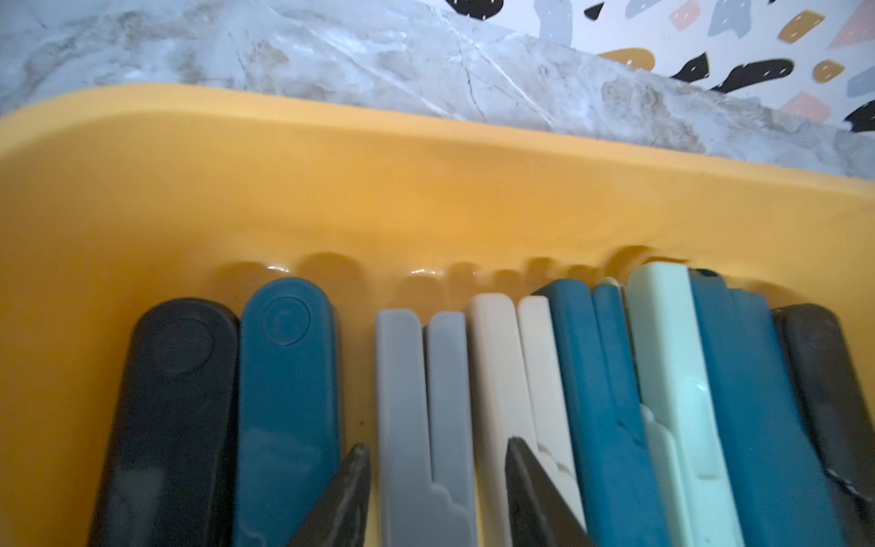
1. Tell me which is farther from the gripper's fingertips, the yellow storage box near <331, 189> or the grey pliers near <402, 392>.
The yellow storage box
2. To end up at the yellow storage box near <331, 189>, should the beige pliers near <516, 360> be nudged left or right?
Left
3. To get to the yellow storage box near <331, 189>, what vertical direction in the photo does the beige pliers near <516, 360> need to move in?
Up
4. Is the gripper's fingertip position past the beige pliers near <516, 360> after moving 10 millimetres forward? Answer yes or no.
No
